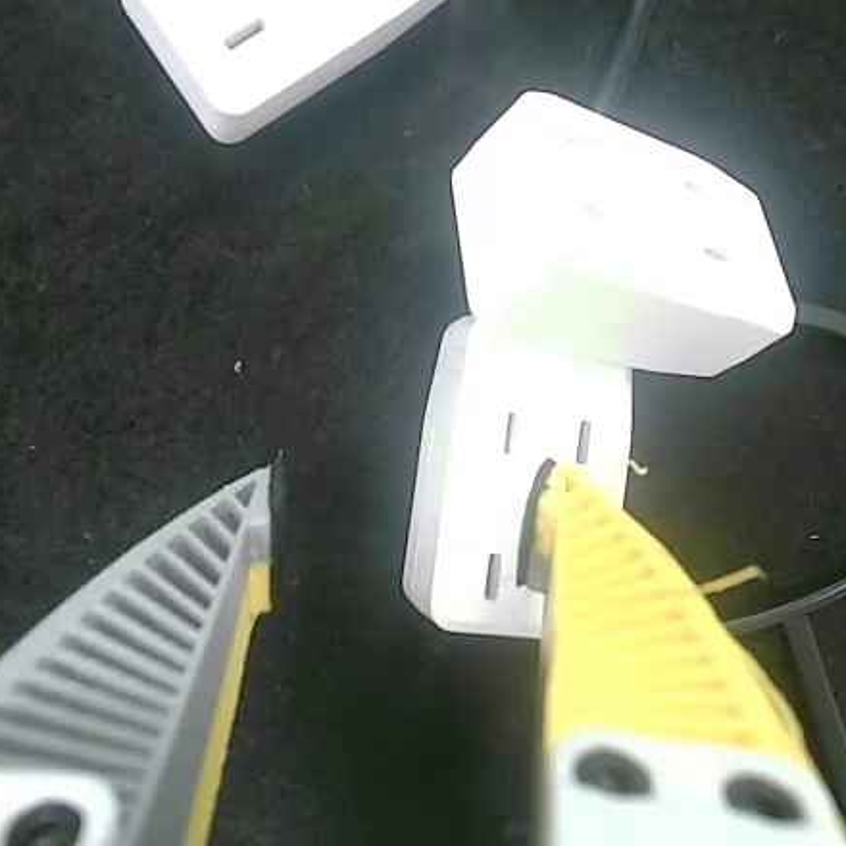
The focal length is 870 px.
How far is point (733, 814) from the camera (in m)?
0.08
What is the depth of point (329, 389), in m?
0.15
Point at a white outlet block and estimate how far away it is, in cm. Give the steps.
Pixel: (510, 408)
Edge pixels: (499, 634), (539, 352)
Span in the image = √((539 - 499)² + (634 - 352)²) = 285 px
Physical span ≈ 4.3 cm
Distance = focal length × physical span / span in the image = 870 × 4.3 / 285 = 13.1 cm
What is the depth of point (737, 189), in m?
0.14
